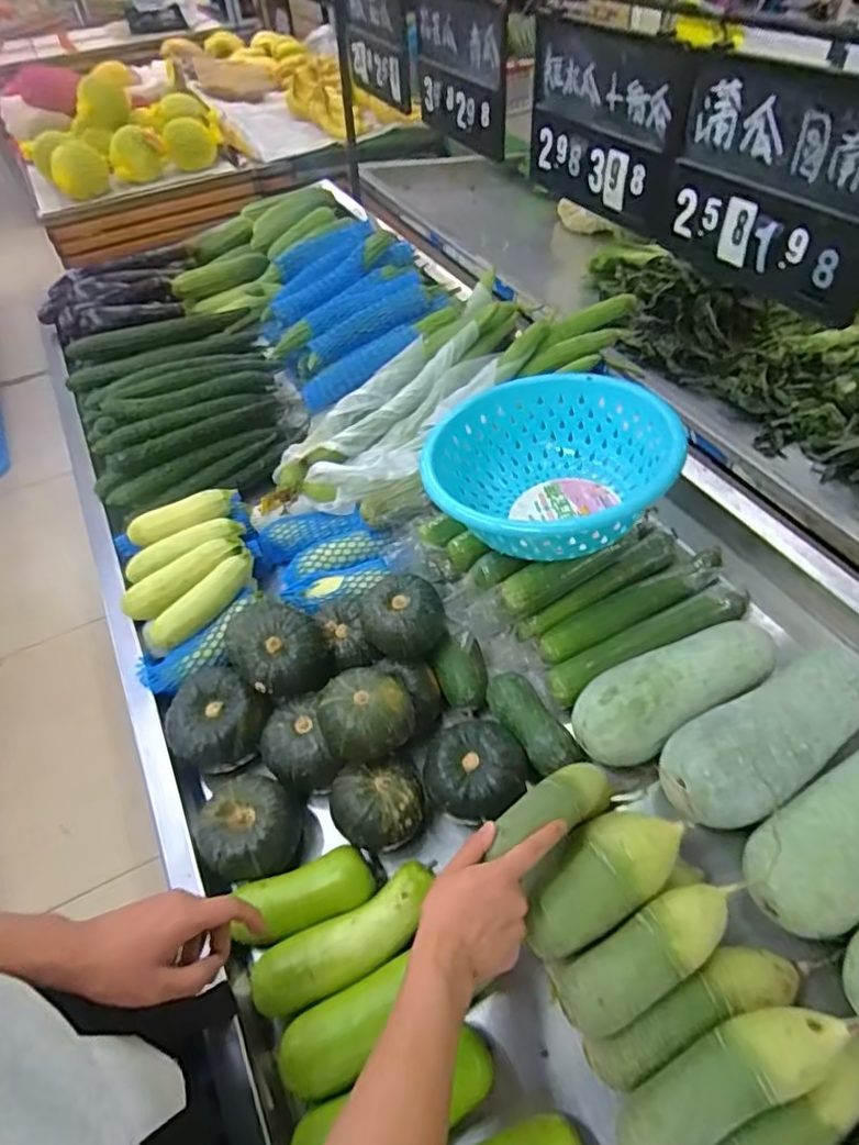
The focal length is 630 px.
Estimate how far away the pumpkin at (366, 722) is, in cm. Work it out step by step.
Opposite edges: (316, 715), (416, 715)
Real size ≈ 11.3 cm
Size in pixels = 416 - 316 = 100 px
Distance = focal length * real size / size in pixels = 630 * 11.3 / 100 = 71.2 cm
